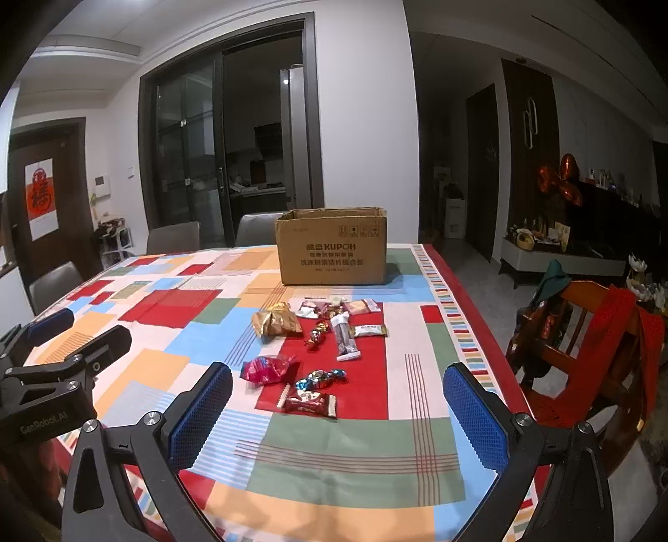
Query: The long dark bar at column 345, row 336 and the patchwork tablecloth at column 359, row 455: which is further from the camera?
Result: the long dark bar
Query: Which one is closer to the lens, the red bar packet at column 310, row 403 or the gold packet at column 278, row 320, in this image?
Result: the red bar packet
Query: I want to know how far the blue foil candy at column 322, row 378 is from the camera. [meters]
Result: 0.30 meters
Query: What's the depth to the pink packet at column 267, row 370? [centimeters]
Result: 31 centimeters
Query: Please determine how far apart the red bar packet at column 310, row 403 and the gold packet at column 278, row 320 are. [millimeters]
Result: 167 millimeters
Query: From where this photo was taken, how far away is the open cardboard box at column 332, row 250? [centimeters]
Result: 53 centimeters
